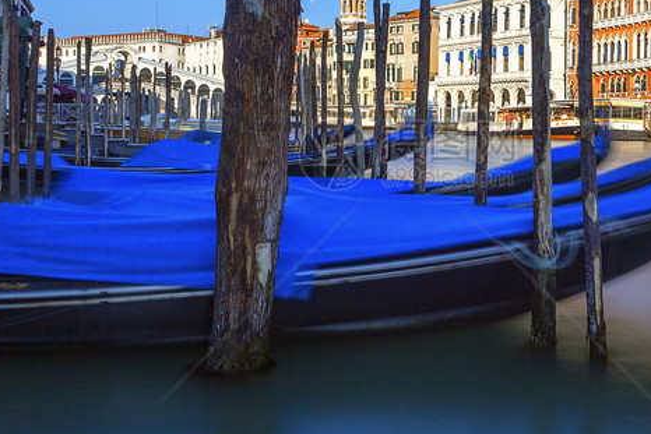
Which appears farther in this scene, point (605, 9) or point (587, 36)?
point (605, 9)

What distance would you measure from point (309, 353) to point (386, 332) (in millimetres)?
372

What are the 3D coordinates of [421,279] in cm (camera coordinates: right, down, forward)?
(40, 26, 422)

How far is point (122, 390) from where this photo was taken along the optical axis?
3.85 m

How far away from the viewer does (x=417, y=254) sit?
4.16m

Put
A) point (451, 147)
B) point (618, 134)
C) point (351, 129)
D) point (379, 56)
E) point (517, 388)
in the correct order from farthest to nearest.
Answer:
point (618, 134) > point (451, 147) > point (351, 129) > point (379, 56) > point (517, 388)

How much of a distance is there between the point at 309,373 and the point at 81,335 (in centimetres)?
88

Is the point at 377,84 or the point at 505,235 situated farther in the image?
the point at 377,84

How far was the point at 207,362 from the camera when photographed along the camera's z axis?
3.88 meters

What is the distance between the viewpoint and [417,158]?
28.2 feet

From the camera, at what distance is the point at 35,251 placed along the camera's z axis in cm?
393

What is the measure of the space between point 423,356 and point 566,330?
0.82 m

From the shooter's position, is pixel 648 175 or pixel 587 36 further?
pixel 648 175

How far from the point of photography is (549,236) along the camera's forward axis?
412 centimetres

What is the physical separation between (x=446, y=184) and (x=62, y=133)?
39.5 feet

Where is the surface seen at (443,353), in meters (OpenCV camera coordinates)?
(0.50, 0.58, 4.31)

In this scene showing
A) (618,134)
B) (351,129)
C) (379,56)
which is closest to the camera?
(379,56)

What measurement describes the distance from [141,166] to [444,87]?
40467mm

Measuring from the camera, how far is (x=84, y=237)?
3946 mm

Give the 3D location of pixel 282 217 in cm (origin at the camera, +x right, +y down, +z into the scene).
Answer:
(-16, 0, 393)

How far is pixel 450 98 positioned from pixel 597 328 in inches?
1833

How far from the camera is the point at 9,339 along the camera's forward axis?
4018 millimetres

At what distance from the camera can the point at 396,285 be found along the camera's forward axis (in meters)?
4.20
